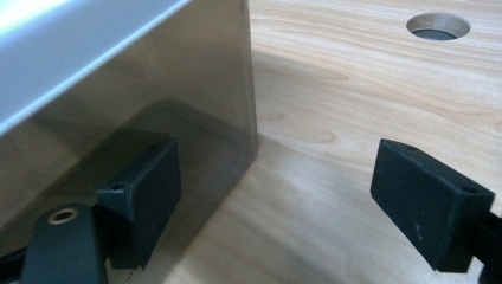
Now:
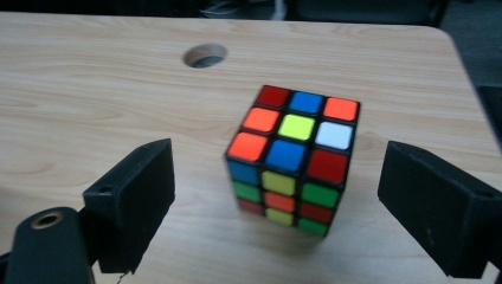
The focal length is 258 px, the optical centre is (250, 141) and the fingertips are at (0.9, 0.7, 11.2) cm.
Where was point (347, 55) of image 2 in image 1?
out of view
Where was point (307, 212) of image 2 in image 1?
out of view
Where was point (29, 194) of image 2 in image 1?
[271, 140]
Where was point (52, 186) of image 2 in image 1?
[292, 137]
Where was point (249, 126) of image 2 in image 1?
out of view
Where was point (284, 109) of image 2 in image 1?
out of view
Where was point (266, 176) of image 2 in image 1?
out of view
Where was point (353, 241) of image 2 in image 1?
out of view
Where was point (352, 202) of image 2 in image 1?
out of view
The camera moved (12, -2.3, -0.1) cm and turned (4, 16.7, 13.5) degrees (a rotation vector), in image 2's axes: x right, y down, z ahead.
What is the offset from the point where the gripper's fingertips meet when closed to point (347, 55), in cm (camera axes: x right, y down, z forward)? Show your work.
Same point in image 1: out of view, so can't triangulate
Depth by eye ≈ 25.8 cm
Right of the camera = (x - centre x) × depth / focal length = (347 - 250) × 25.8 / 258 = 9.7 cm
Down from the camera = (y - centre y) × depth / focal length = (55 - 141) × 25.8 / 258 = -8.6 cm
Offset = (right, down, depth) - fingertips = (9.7, -8.6, 25.8) - (0.9, 0.7, 11.2) = (8.8, -9.3, 14.6) cm
Would the fingertips close on that exact spot? no
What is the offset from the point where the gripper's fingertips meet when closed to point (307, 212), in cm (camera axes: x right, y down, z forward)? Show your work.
Same point in image 1: out of view, so can't triangulate
Depth by eye ≈ 13.0 cm
Right of the camera = (x - centre x) × depth / focal length = (307 - 250) × 13.0 / 258 = 2.9 cm
Down from the camera = (y - centre y) × depth / focal length = (212 - 141) × 13.0 / 258 = 3.6 cm
Offset = (right, down, depth) - fingertips = (2.9, 3.6, 13.0) - (0.9, 0.7, 11.2) = (2.0, 2.9, 1.8) cm
Would the fingertips close on that exact spot? no
